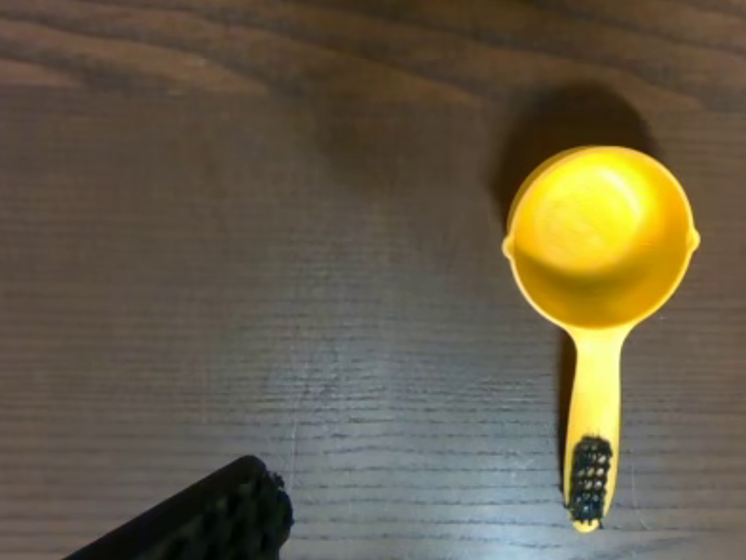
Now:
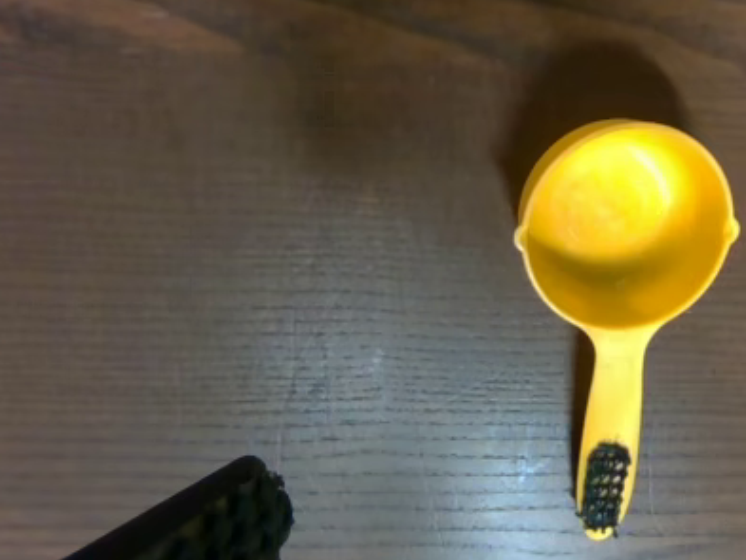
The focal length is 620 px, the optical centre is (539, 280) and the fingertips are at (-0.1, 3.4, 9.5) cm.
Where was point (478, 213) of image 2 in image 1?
[471, 230]
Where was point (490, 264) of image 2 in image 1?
[483, 276]
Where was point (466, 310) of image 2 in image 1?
[462, 317]
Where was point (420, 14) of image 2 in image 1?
[421, 60]
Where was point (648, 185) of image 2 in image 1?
[620, 203]
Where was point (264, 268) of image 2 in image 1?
[284, 280]
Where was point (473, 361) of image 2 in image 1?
[469, 364]
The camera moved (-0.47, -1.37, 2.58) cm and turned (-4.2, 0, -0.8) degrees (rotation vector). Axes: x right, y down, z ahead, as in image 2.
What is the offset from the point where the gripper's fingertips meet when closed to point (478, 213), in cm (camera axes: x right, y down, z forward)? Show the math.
Match in image 1: (471, 230)
Lens distortion: small
Without the rotation = (471, 230) rotated by (4.2, 0, 0.8) degrees = (471, 183)
Shift in y = 183 - 213 = -30 px
Pixels from centre = 183 - 280 = -97 px
Depth = (focal length * move down - pixels from centre * move ahead) / shift = (620 * (-1.37) - (-97) * 2.58) / (-30) = (-849.4 - (-250.26)) / (-30) = -599.14 / (-30) = 20.0 cm
Right of the camera = (x - centre x) * depth / focal length = (478 - 539) * 20.0 / 620 = -2.0 cm
Down from the camera = (y - centre y) * depth / focal length = (213 - 280) * 20.0 / 620 = -2.2 cm
Offset = (right, down, depth) - fingertips = (-2.0, -2.2, 20.0) - (-0.1, 3.4, 9.5) = (-1.9, -5.6, 10.5) cm
Between the fingers? no
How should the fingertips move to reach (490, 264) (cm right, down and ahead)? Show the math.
Match in image 1: (483, 276)
Lens distortion: small
Without the rotation = (483, 276) rotated by (4.2, 0, 0.8) degrees = (483, 230)
Shift in y = 230 - 264 = -34 px
Pixels from centre = 230 - 280 = -50 px
Depth = (focal length * move down - pixels from centre * move ahead) / shift = (620 * (-1.37) - (-50) * 2.58) / (-34) = (-849.4 - (-129)) / (-34) = -720.4 / (-34) = 21.2 cm
Right of the camera = (x - centre x) * depth / focal length = (490 - 539) * 21.2 / 620 = -1.7 cm
Down from the camera = (y - centre y) * depth / focal length = (264 - 280) * 21.2 / 620 = -0.5 cm
Offset = (right, down, depth) - fingertips = (-1.7, -0.5, 21.2) - (-0.1, 3.4, 9.5) = (-1.6, -3.9, 11.7) cm
Between the fingers? no
